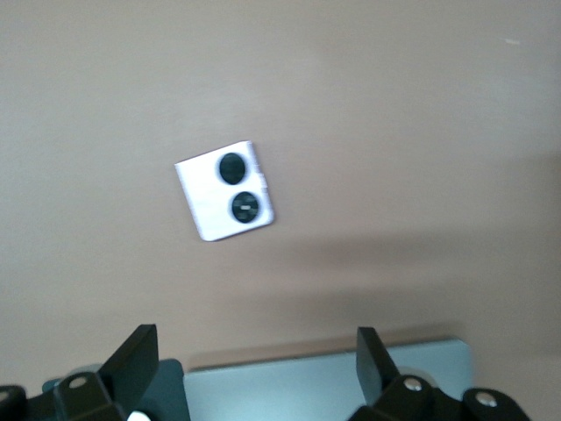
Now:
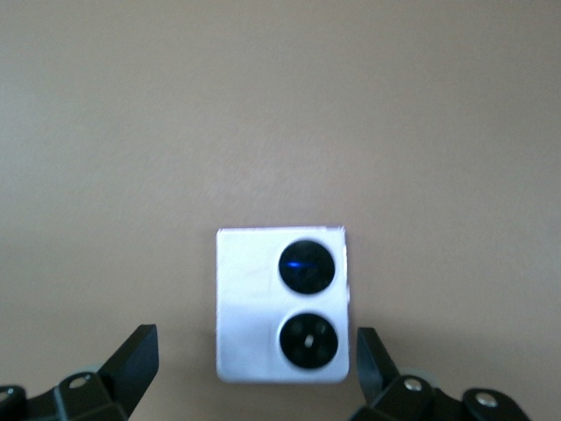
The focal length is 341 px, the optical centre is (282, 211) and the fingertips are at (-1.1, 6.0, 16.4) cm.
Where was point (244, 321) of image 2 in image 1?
[209, 208]
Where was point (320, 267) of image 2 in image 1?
[240, 166]
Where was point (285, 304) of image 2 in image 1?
[227, 192]
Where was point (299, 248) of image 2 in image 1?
[226, 159]
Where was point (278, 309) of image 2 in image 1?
[224, 196]
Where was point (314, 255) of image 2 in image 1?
[235, 161]
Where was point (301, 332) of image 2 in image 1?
[240, 204]
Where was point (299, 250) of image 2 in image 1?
[226, 160]
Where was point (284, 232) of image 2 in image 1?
[214, 153]
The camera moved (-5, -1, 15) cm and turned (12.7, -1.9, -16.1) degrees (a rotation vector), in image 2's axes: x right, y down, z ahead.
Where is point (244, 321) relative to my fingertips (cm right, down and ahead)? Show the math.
Same point in image 1: (209, 208)
Lens distortion: small
With the camera's turn undone = (209, 208) rotated by (-12.7, 1.9, 16.1) degrees = (213, 264)
Parallax in y = 264 - 321 = -57 px
Pixels from centre = 264 - 211 = 53 px
Depth = (focal length * move down - pixels from centre * move ahead) / parallax = (341 * (-1) - 53 * 15) / (-57) = (-341 - 795) / (-57) = -1136 / (-57) = 19.9 cm
Right of the camera = (x - centre x) * depth / focal length = (244 - 282) * 19.9 / 341 = -2.2 cm
Down from the camera = (y - centre y) * depth / focal length = (321 - 211) * 19.9 / 341 = 6.4 cm
Offset = (right, down, depth) - fingertips = (-2.2, 6.4, 19.9) - (-1.1, 6.0, 16.4) = (-1.1, 0.4, 3.5) cm
Would closing now pinch that exact spot? no
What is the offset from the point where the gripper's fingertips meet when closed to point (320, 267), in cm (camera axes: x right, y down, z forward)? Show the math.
Same point in image 1: (240, 166)
Lens distortion: small
With the camera's turn undone = (240, 166) rotated by (-12.7, 1.9, 16.1) degrees = (255, 233)
Parallax in x = 255 - 320 = -65 px
Pixels from centre = 255 - 282 = -27 px
Depth = (focal length * move right - pixels from centre * move ahead) / parallax = (341 * (-5) - (-27) * 15) / (-65) = (-1705 - (-405)) / (-65) = -1300 / (-65) = 20.0 cm
Right of the camera = (x - centre x) * depth / focal length = (320 - 282) * 20.0 / 341 = 2.2 cm
Down from the camera = (y - centre y) * depth / focal length = (267 - 211) * 20.0 / 341 = 3.3 cm
Offset = (right, down, depth) - fingertips = (2.2, 3.3, 20.0) - (-1.1, 6.0, 16.4) = (3.3, -2.7, 3.6) cm
Would closing now pinch that exact spot? no
